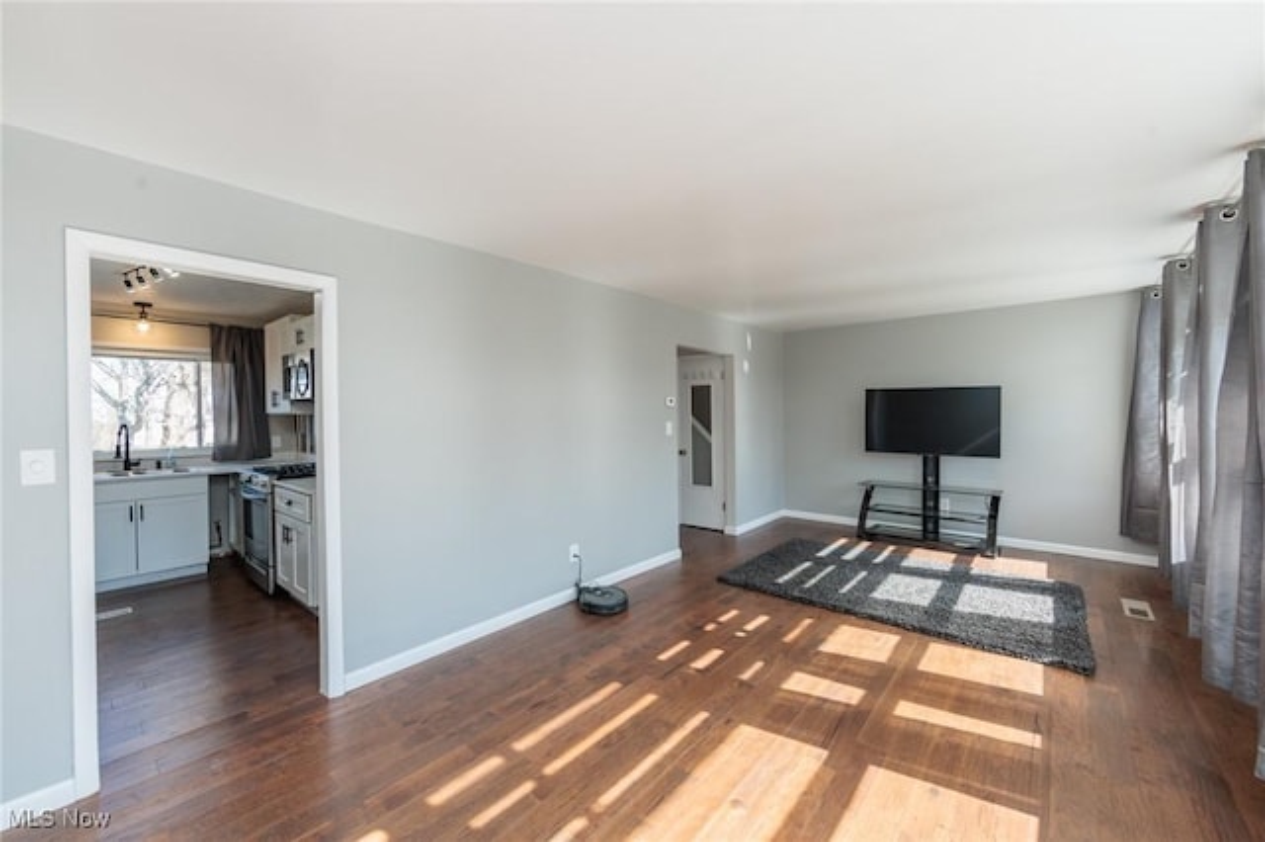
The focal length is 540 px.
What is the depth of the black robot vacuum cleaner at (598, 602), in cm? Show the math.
Opposite edges: (575, 600), (629, 600)
Actual size ~ 38.0 cm
Size in the image = 629 - 575 = 54 px
Distance from the camera = focal length * actual size / size in the image = 540 * 38.0 / 54 = 380.0 cm
